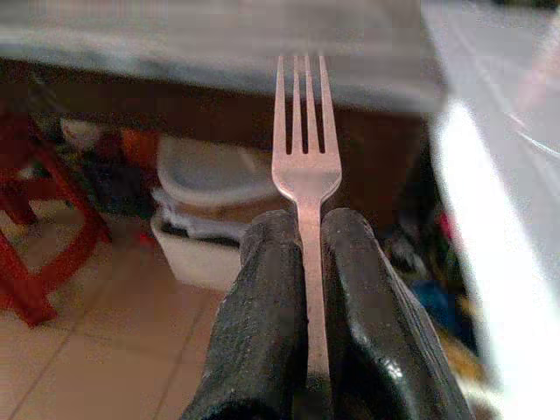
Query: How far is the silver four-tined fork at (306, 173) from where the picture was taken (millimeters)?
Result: about 119 millimeters
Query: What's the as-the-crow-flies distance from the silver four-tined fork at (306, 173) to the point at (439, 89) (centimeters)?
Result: about 16.9 centimeters
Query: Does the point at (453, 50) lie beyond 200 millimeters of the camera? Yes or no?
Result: yes
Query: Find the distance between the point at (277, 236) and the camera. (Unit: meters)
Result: about 0.077 meters
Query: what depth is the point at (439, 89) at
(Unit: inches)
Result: about 9.4 inches
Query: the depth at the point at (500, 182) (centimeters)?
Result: about 14.9 centimeters
